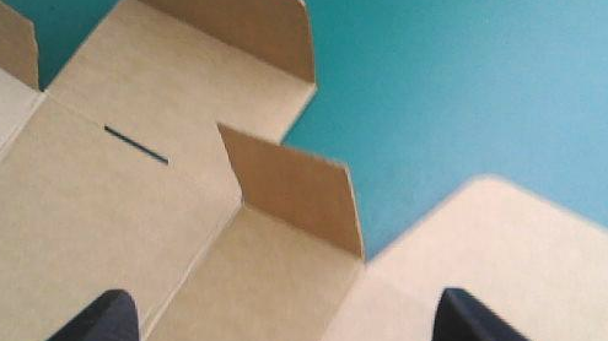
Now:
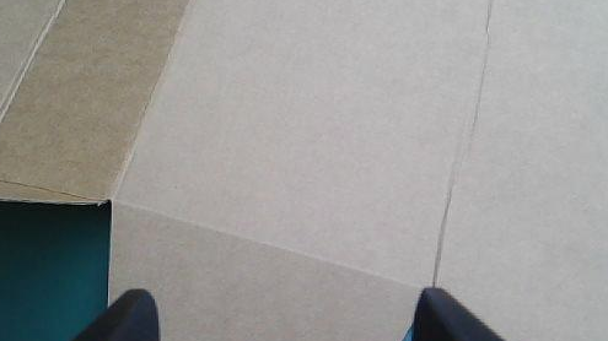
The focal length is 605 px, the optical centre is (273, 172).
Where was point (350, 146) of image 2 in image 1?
out of view
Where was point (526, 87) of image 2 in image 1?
out of view
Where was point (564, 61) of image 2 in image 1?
out of view
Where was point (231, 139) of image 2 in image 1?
out of view
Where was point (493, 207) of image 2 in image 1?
out of view
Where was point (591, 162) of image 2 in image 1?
out of view
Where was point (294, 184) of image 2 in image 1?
out of view
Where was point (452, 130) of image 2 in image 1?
out of view
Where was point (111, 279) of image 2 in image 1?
out of view
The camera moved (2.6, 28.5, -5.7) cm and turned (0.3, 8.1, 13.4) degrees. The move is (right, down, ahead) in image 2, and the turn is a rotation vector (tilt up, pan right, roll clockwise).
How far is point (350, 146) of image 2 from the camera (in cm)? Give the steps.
Match in image 1: out of view, so can't triangulate
Depth ≈ 35.6 cm
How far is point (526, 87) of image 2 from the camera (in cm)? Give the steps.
Match in image 1: out of view, so can't triangulate
Depth ≈ 36.5 cm
